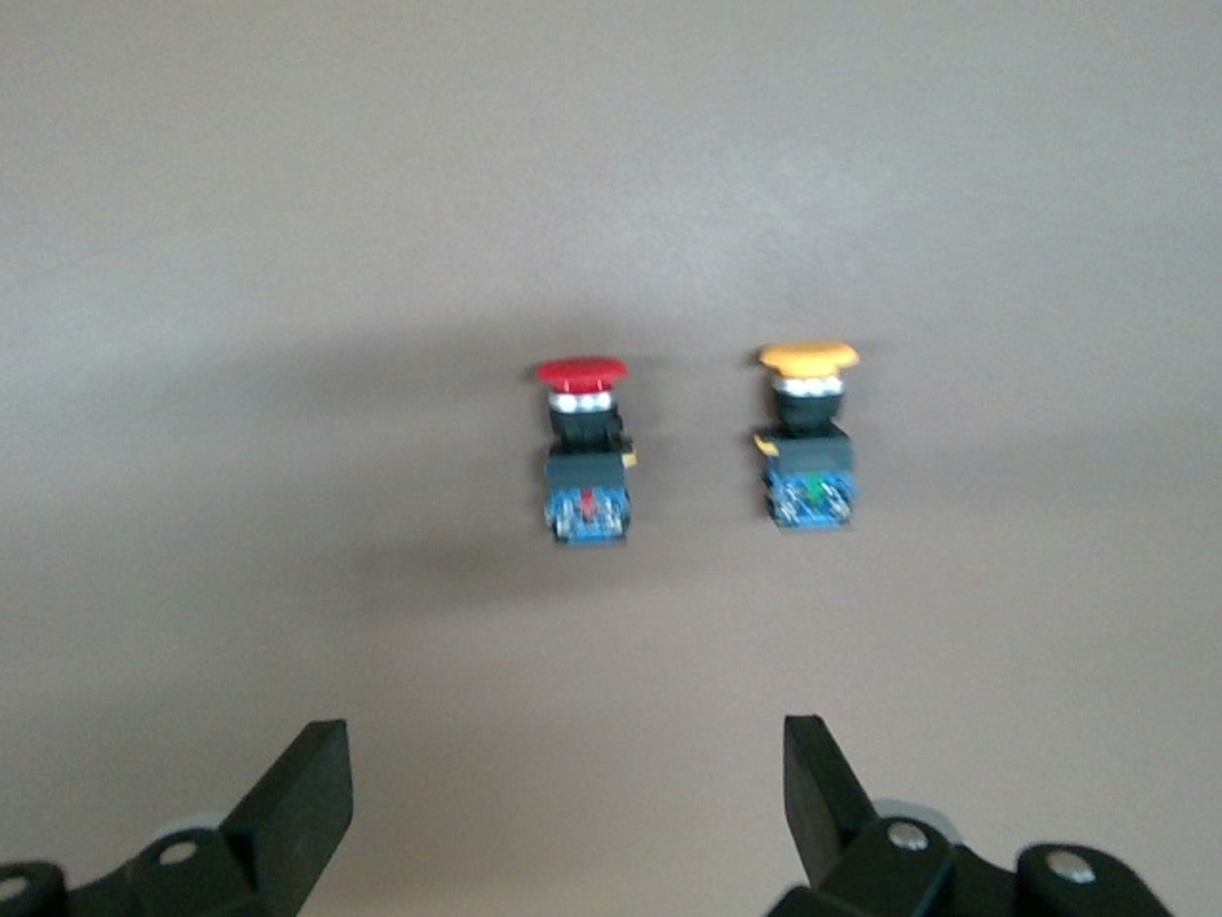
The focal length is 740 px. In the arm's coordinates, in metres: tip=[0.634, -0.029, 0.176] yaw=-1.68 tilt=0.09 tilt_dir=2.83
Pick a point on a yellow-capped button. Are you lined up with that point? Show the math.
Yellow-capped button: pixel (799, 358)
Where the gripper would land: (592, 529)
Error right in the image ≈ 0.086 m
Error up in the image ≈ 0.071 m
Image right, in the arm's axes = (cos(yaw), sin(yaw)) = (cos(-1.68), sin(-1.68)) = (-0.109, -0.994)
Image up, in the arm's axes = (-sin(yaw), cos(yaw)) = (0.994, -0.109)
Move = error right · image right + error up · image up = 0.086 · (-0.109, -0.994) + 0.071 · (0.994, -0.109) = (0.061, -0.093) m
Target = tip + move = (0.634, -0.029) + (0.061, -0.093) = (0.695, -0.122) m
Distance to move = √(0.061² + (-0.093)²) = 0.111 m
Lined up (within 0.02 m)? 0.111 ≥ 0.02, so no
